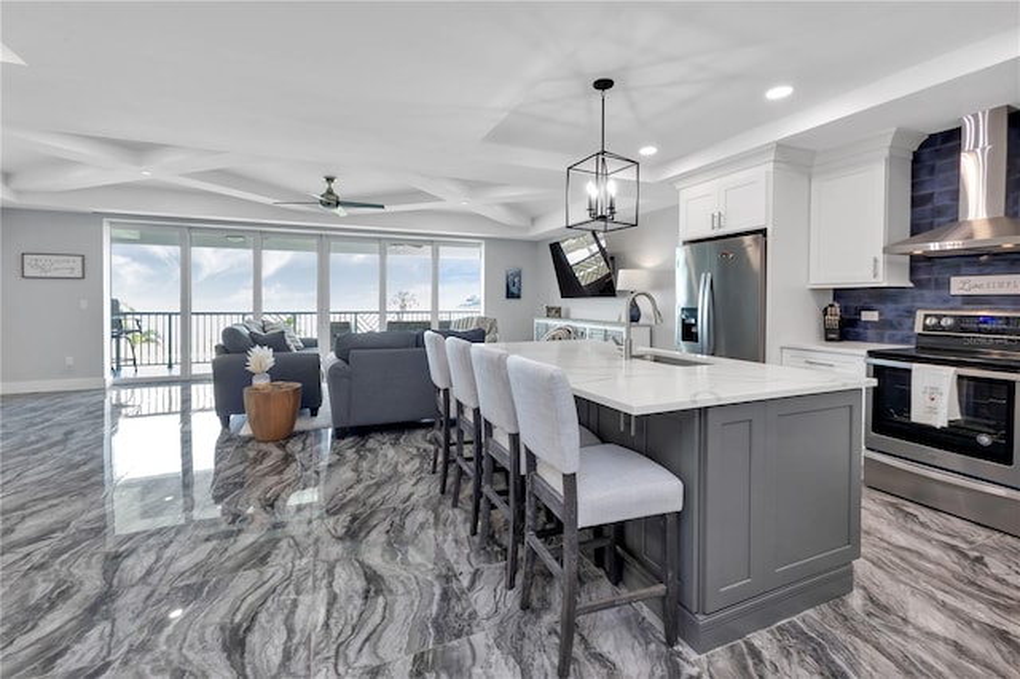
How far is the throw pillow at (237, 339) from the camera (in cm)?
481.2
